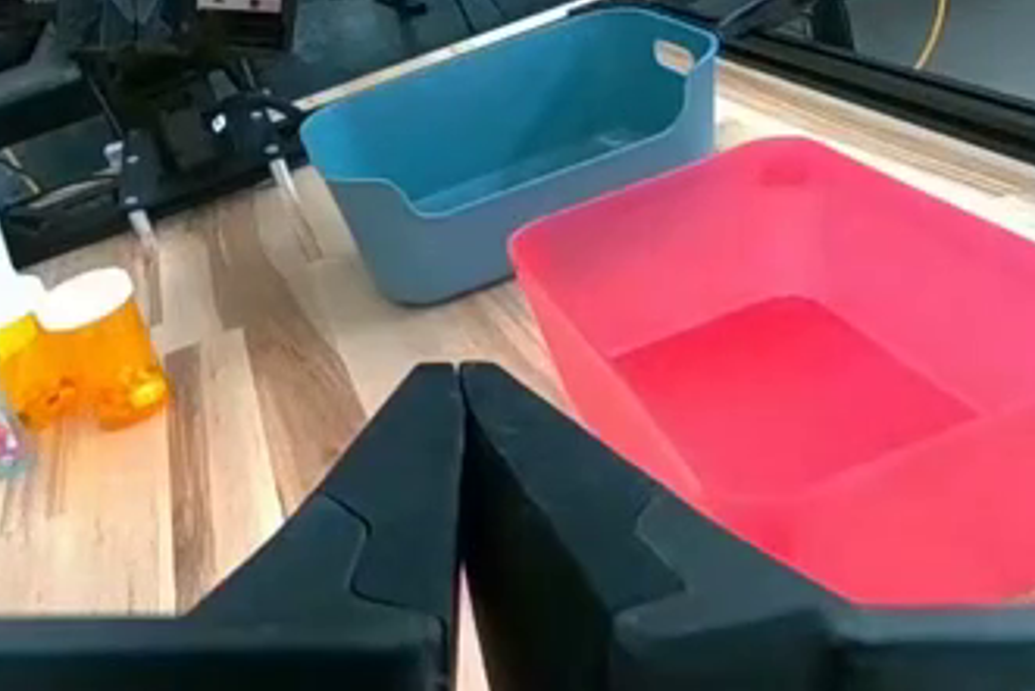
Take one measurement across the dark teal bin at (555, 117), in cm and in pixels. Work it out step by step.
Actual size ≈ 18.9 cm
Edges: (346, 218), (714, 78)
Size in the image = √((714 − 346)² + (218 − 78)²) = 394 px
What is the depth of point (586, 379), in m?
0.347
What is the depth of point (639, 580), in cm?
6.1
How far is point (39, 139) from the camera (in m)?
1.097
